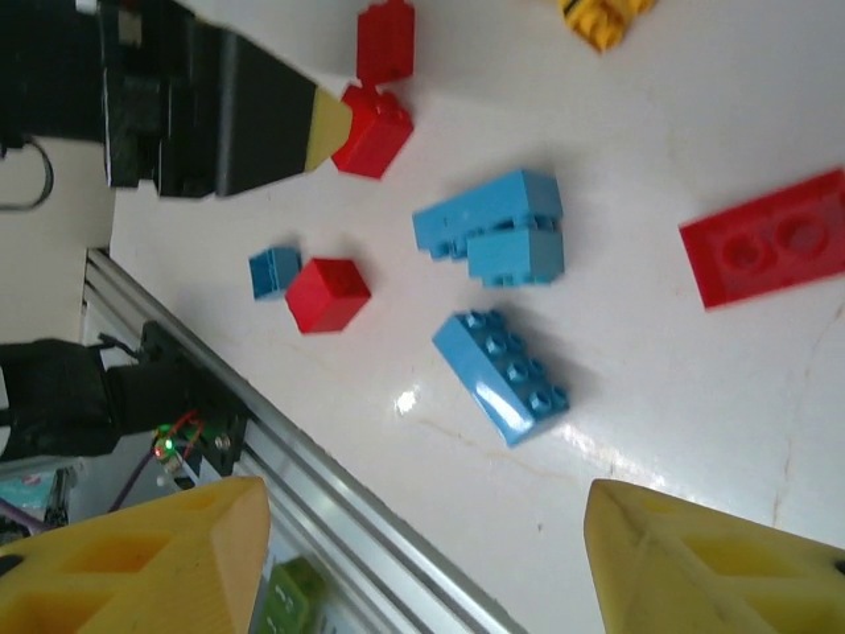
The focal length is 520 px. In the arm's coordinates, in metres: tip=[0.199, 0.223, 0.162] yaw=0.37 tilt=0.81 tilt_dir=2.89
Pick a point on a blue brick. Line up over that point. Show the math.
Blue brick: at (502, 377)
Spot straight below the gripper: (670, 392)
Error right in the picture ≈ -0.061 m
Error up in the picture ≈ 0.004 m
Picture right, in the arm's axes = (cos(yaw), sin(yaw)) = (cos(0.37), sin(0.37)) = (0.932, 0.362)
Picture up, in the arm's axes = (-sin(yaw), cos(yaw)) = (-0.362, 0.932)
Move = error right × picture right + error up × picture up = -0.061 × (0.932, 0.362) + 0.004 × (-0.362, 0.932) = (-0.058, -0.018) m
New position = tip + move = (0.199, 0.223) + (-0.058, -0.018) = (0.141, 0.205) m
Distance to move = √((-0.058)² + (-0.018)²) = 0.061 m
Already lined up (within 0.02 m)? 0.061 ≥ 0.02, so no
